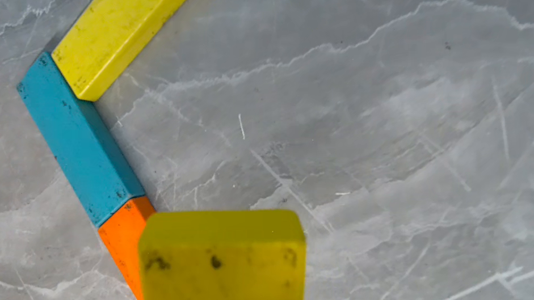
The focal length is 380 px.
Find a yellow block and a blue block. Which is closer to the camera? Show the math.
Yellow block: pixel (223, 262), depth ≈ 6.6 cm
Blue block: pixel (87, 153), depth ≈ 20.3 cm
Depths: 6.6 < 20.3
Closer to the camera: yellow block
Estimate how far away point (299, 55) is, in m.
0.174
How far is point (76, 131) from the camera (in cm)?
20.4
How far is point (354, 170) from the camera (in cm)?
17.0
